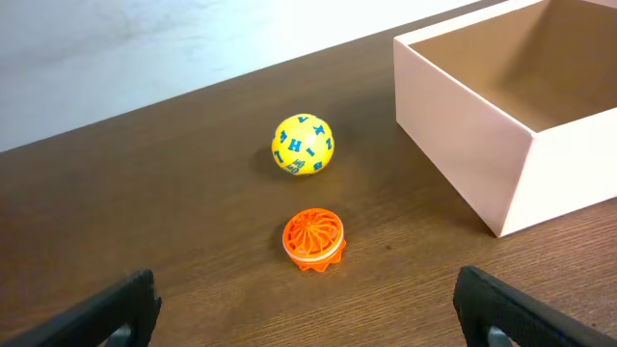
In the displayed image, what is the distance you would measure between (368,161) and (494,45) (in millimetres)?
188

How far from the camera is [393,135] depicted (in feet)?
1.202

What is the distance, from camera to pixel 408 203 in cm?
29.0

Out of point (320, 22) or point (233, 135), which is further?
point (320, 22)

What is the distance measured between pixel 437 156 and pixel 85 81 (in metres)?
0.590

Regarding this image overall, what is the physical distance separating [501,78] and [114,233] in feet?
1.602

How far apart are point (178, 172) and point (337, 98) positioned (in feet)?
0.792

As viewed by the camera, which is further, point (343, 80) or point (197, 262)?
point (343, 80)

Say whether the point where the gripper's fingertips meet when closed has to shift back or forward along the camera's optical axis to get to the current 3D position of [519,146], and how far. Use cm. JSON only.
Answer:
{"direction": "forward", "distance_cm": 9.5}

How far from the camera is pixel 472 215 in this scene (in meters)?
0.267

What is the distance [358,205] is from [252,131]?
0.686ft

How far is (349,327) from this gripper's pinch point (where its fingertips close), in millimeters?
152

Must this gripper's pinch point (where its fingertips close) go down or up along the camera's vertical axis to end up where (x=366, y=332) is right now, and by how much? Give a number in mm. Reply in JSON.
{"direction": "down", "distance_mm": 77}

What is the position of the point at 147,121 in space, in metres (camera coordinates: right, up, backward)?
(-0.283, 0.092, -0.542)

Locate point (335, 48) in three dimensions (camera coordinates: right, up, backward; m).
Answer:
(0.049, 0.235, -0.582)

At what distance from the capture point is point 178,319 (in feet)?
0.846

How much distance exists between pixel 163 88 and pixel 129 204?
28.5 centimetres

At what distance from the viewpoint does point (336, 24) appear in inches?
22.68

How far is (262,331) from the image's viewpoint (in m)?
0.236

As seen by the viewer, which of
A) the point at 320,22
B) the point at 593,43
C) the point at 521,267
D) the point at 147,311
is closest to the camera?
the point at 147,311

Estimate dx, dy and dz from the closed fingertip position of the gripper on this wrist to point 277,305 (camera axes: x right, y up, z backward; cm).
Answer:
(-2.5, -7.0, -15.3)

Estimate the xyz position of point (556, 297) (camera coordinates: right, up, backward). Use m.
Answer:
(0.166, -0.082, -0.207)

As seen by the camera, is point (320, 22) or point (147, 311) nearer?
point (147, 311)

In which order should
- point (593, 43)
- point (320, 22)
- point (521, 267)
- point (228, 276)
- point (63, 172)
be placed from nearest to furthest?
point (521, 267), point (228, 276), point (593, 43), point (63, 172), point (320, 22)

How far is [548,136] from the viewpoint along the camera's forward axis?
0.588 feet

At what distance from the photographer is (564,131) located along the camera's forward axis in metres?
0.180

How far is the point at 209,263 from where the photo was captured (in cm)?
29.2
